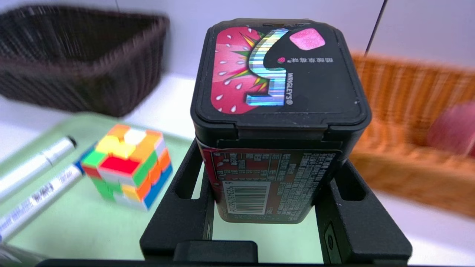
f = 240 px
Where would you grab the green tray near (86,228), its left or right side, to pull it in toward the middle of the image?
(A) right
(B) left
=> (A)
Say someone nudges the green tray near (86,228) straight away from the middle of the picture. Would it slide left or right?
(A) left
(B) right
=> (A)
